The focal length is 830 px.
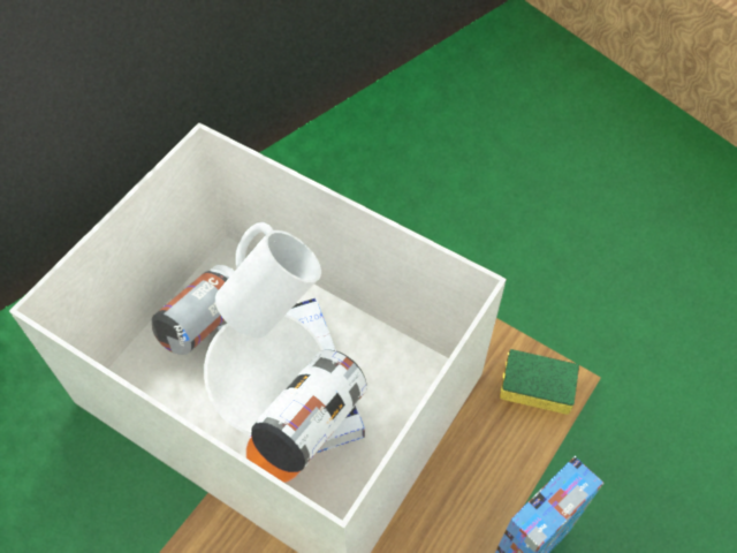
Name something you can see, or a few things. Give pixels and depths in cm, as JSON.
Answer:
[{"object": "can", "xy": [309, 410], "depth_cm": 82.2}, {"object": "jar", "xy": [191, 312], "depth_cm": 99.4}, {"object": "mug", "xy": [266, 281], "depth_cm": 82.8}, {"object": "box", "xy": [551, 512], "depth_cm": 77.4}]

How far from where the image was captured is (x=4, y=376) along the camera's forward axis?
1.04 m

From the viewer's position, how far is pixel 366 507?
2.516 ft

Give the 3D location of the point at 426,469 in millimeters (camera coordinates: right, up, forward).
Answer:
(68, -225, 972)

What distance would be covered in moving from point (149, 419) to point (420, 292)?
1.087ft

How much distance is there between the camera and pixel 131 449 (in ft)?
3.23

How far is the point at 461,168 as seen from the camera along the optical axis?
121.8 centimetres

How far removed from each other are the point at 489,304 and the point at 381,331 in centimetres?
25.5

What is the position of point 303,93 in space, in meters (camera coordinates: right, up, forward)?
(-0.097, 0.273, 1.249)

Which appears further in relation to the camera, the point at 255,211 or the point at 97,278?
the point at 255,211

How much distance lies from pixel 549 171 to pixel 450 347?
349 mm

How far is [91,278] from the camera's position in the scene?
3.020ft

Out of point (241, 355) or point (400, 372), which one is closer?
point (241, 355)

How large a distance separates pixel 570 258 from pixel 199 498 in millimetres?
572

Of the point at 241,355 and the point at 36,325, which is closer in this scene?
the point at 36,325

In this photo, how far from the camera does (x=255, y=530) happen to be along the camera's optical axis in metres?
0.93

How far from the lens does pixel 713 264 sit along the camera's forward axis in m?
1.13

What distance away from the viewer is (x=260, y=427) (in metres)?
0.81
